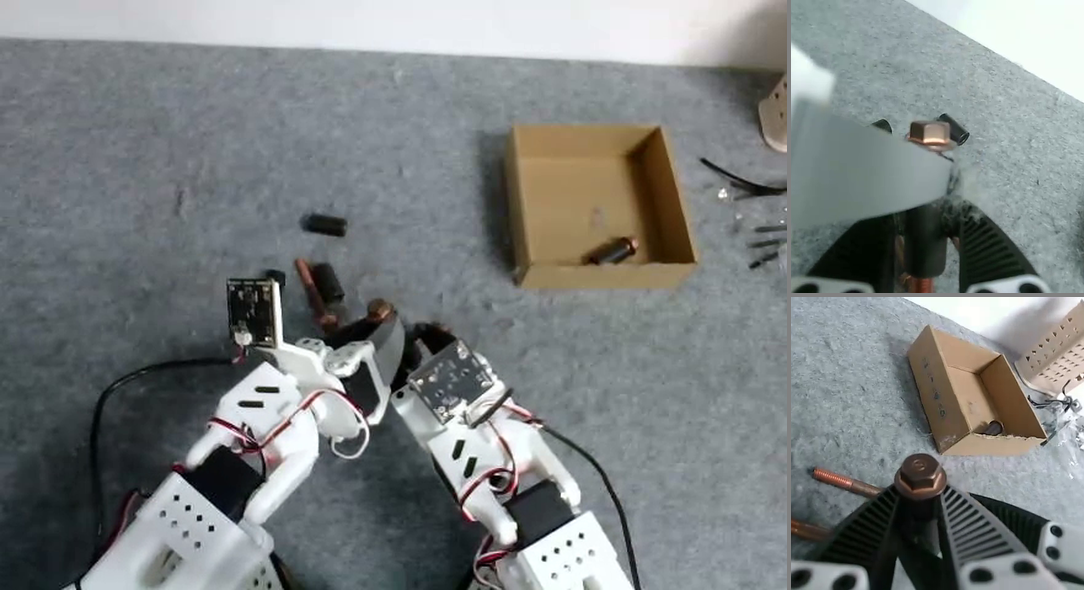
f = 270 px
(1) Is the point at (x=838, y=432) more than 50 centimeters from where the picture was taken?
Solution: no
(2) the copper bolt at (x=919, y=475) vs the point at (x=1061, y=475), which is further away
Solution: the point at (x=1061, y=475)
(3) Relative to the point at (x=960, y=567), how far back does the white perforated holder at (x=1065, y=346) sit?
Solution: around 47.4 centimeters
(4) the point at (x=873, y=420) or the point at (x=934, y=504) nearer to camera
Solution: the point at (x=934, y=504)
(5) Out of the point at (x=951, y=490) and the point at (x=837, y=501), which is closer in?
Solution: the point at (x=951, y=490)
